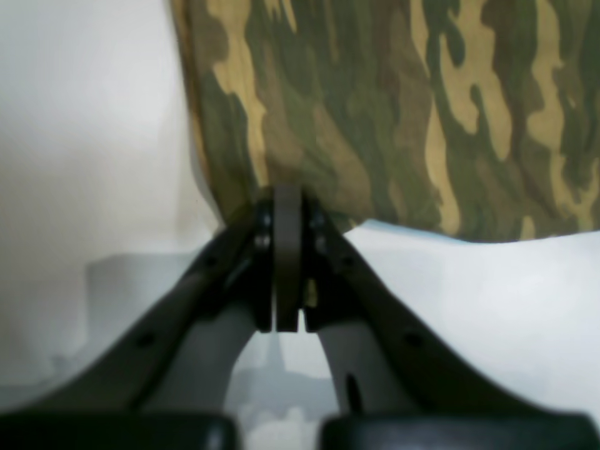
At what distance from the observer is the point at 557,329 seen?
164 mm

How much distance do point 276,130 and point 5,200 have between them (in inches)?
4.39

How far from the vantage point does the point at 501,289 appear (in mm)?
161

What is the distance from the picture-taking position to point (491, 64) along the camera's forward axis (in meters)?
0.153

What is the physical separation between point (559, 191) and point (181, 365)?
0.575 ft

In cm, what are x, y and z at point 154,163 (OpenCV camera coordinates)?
(-5.8, -2.4, 13.2)

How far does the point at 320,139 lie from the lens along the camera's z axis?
13.8 centimetres

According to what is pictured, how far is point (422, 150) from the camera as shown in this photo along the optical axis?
5.92 inches

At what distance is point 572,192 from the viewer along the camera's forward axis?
0.524 ft

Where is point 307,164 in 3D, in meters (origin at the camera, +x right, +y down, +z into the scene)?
(0.003, -0.024, 0.134)

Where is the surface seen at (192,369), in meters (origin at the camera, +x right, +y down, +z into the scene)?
(-0.022, 0.029, 0.067)

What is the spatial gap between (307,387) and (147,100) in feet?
0.448

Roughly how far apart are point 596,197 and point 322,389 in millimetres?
152

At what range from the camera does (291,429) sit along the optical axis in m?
0.149

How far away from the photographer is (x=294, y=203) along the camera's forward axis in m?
0.105

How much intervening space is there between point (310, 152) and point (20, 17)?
122 mm

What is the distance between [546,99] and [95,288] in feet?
0.698

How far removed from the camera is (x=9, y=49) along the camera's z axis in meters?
0.124
